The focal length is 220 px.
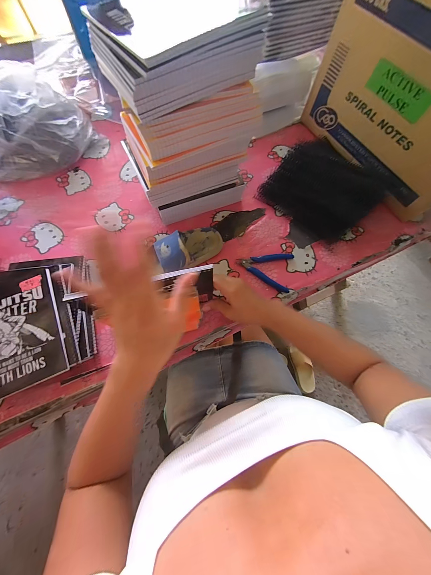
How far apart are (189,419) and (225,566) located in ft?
1.144

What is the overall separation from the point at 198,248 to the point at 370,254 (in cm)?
37.8

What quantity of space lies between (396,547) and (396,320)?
5.019 feet

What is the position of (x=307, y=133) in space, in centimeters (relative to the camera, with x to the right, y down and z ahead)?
(26.0, -43.9, 62.8)

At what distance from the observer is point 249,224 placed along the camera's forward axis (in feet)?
1.720

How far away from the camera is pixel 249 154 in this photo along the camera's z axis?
60.7 cm

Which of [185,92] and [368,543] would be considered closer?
[368,543]

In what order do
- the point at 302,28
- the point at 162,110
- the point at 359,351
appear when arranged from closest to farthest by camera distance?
the point at 162,110 < the point at 359,351 < the point at 302,28

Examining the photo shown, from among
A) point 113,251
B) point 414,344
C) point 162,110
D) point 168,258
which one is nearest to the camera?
point 162,110

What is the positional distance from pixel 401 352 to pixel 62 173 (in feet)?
5.580

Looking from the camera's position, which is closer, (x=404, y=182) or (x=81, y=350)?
(x=81, y=350)

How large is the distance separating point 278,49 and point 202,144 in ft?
1.888

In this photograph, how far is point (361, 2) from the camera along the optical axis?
16.47 inches

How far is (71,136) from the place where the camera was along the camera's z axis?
1.765 feet

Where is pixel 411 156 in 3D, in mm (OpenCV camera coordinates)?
(403, -271, 459)

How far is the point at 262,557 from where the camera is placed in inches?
5.97

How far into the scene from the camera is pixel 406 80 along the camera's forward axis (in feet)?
1.366

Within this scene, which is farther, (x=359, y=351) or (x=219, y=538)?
(x=359, y=351)

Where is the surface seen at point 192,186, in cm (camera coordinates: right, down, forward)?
(-4.7, -20.6, 45.1)

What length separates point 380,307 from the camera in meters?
1.367

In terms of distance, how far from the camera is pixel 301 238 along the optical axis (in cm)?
50.9

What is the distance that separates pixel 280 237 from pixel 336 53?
0.429 metres

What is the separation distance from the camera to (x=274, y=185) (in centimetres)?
52.8
